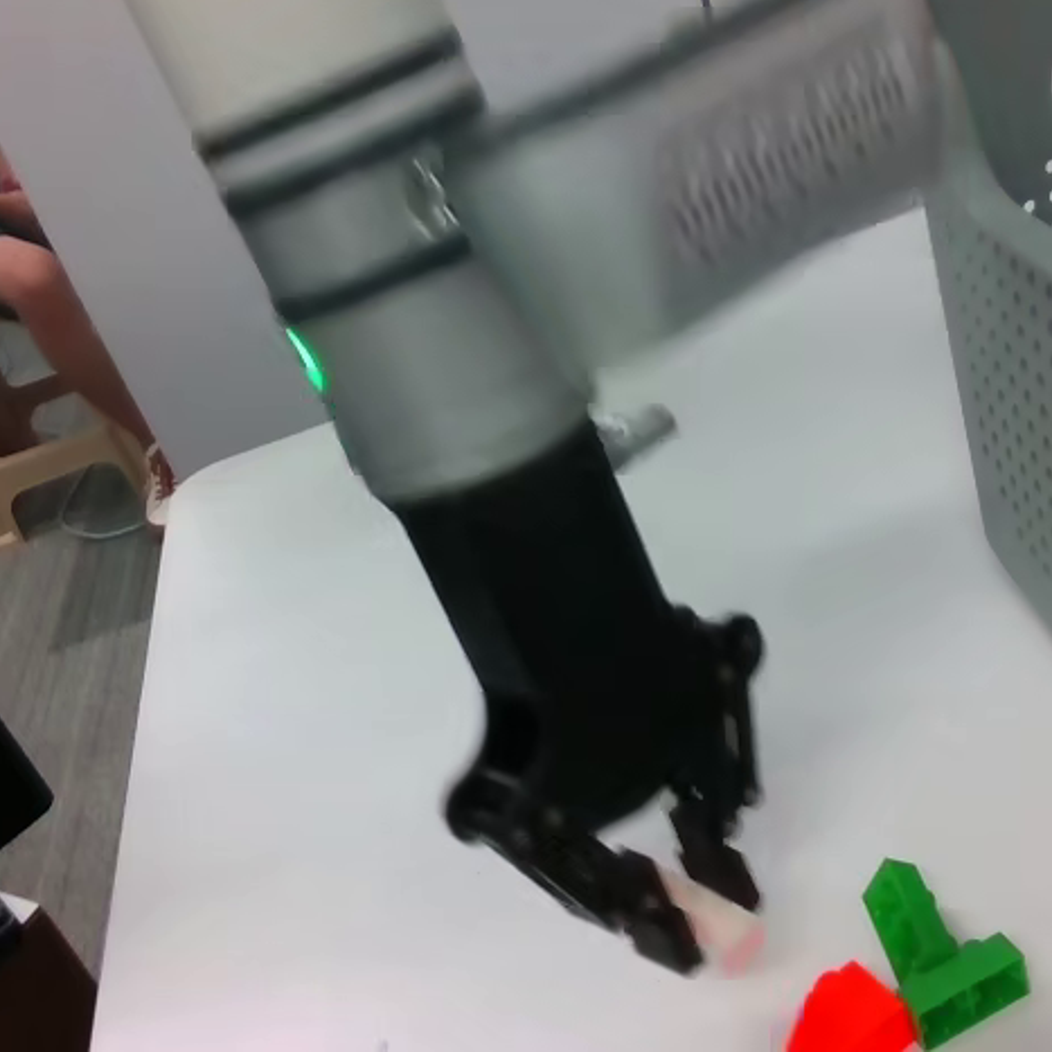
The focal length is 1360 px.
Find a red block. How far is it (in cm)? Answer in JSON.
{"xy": [850, 1017], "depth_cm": 33.8}
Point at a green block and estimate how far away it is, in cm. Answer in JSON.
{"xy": [931, 949], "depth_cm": 35.0}
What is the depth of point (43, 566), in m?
2.237
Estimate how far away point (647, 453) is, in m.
0.613
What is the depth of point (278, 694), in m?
0.547
